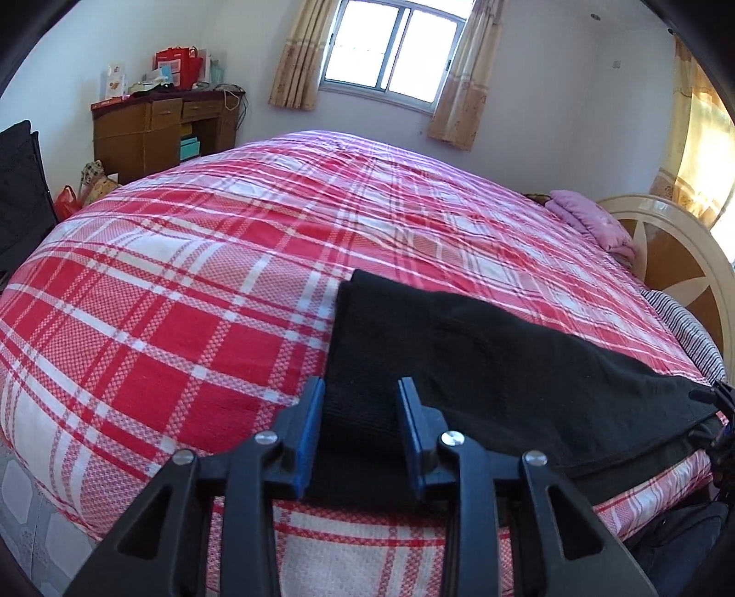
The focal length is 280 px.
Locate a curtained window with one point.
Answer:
(391, 51)

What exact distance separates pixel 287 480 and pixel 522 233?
694 mm

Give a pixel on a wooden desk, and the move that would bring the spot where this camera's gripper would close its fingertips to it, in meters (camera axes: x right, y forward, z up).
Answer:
[156,129], offset (-1.121, 0.866, 1.056)

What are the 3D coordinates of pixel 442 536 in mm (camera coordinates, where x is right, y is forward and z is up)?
(40, 98, -106)

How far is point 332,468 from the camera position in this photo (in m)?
0.105

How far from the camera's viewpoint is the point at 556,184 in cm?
192.1

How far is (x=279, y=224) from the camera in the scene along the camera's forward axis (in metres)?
0.249

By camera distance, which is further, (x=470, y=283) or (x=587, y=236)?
(x=587, y=236)

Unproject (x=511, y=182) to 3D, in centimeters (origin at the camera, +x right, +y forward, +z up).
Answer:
(133.4, 200.3, 114.8)

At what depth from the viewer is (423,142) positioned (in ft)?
6.345

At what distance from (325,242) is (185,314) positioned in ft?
0.486

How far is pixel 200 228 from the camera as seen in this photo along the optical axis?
0.667 feet

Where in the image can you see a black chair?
(19, 193)

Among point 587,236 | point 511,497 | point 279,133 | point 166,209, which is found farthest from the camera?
point 279,133

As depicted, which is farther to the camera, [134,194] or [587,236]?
[587,236]

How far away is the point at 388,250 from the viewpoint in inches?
11.15

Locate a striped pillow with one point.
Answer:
(689, 322)

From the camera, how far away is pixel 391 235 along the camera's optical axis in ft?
1.026

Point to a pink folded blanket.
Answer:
(593, 221)

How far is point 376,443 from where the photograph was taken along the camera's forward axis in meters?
0.110

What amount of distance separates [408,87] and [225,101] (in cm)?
144.9

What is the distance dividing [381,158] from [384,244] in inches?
24.91

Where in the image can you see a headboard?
(680,267)
